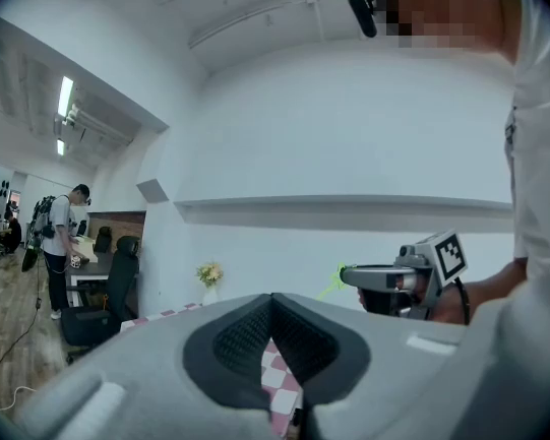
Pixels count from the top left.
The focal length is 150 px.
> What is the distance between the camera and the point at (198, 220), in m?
Close to 1.183 m.
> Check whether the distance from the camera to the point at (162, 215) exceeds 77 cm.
yep
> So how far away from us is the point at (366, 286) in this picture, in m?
Roughly 0.191 m.
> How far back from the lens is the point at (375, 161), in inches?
I'd estimate 26.0 in.
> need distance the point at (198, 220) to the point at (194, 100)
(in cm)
They're about 129.5 cm apart.
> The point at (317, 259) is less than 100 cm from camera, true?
yep
